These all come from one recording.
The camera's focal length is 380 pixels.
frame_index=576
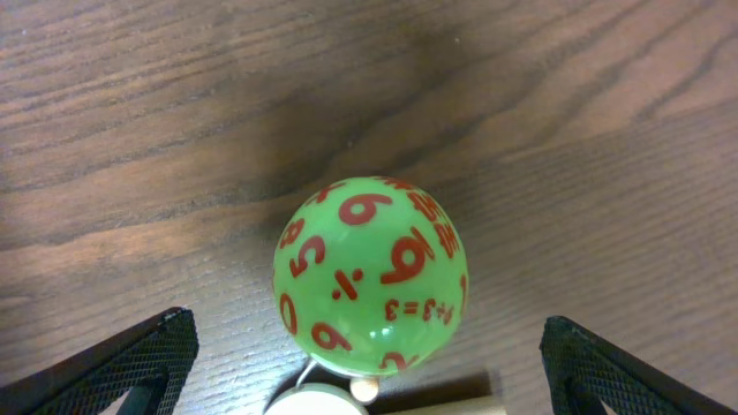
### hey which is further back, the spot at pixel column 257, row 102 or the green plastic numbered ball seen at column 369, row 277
The spot at pixel column 257, row 102

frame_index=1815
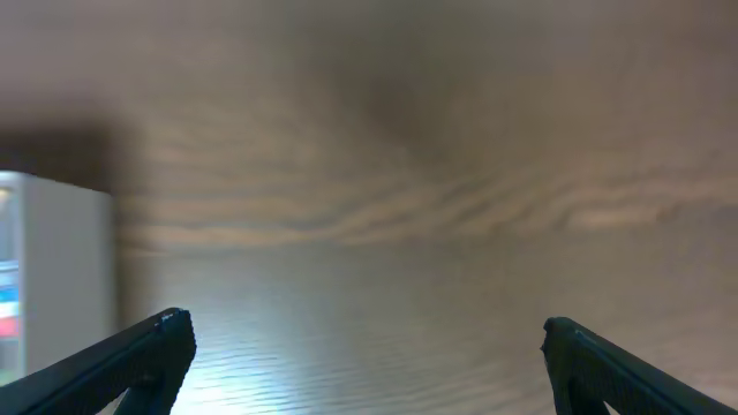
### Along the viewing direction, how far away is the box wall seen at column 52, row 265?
9.6 inches

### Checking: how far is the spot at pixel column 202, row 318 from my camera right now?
12.2 inches

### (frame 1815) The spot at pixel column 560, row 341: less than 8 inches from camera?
Yes

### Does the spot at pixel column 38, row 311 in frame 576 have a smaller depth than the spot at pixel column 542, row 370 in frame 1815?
Yes

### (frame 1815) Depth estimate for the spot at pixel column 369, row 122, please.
13.7 inches

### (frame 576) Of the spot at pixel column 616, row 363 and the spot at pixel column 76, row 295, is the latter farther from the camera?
Yes

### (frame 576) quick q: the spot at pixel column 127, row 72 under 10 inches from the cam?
Yes

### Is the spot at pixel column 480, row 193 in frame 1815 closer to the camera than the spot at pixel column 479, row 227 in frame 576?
No

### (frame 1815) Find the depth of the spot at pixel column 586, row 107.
15.0 inches

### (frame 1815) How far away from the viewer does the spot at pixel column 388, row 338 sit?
12.9 inches

